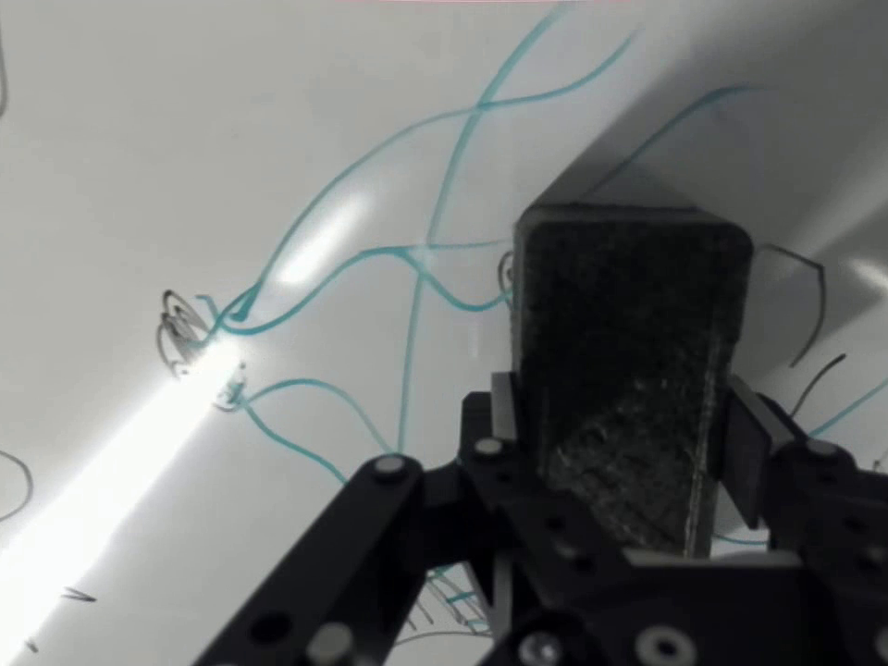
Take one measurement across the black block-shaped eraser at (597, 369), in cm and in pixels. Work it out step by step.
Physical size ≈ 4.9 cm
Edge pixels: (512, 357), (725, 388)
Apparent size = √((725 − 512)² + (388 − 357)²) = 215 px
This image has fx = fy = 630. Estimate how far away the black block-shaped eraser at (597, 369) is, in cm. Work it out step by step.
Distance from the camera = focal length × physical size / apparent size = 630 × 4.9 / 215 = 14.4 cm
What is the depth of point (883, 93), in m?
0.15
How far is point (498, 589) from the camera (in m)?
0.11
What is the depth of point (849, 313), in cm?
16.9
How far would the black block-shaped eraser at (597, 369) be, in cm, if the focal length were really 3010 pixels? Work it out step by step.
Distance from the camera = focal length × physical size / apparent size = 3010 × 4.9 / 215 = 68.6 cm
